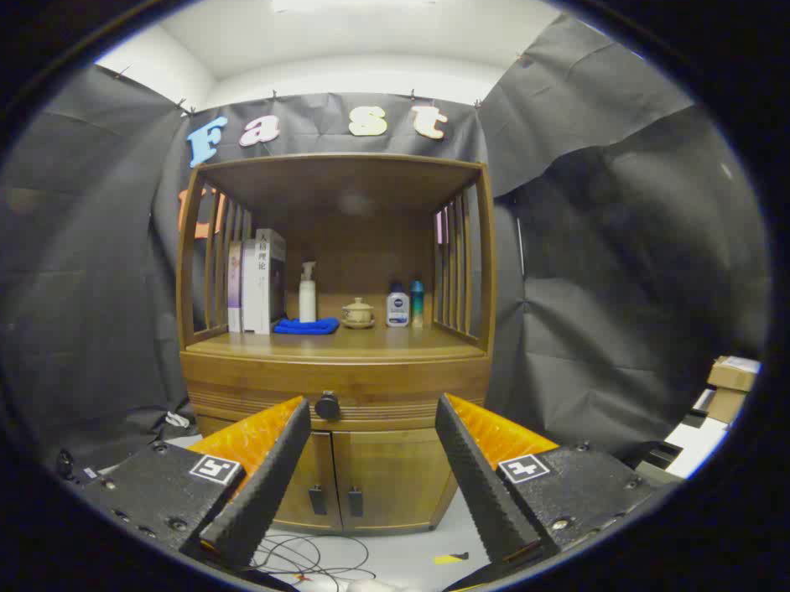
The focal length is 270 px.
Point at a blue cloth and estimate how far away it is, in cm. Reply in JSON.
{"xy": [291, 326], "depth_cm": 59.9}
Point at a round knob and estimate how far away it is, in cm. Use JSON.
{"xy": [329, 402], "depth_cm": 35.6}
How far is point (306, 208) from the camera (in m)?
0.692
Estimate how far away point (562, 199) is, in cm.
76.0
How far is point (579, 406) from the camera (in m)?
0.585
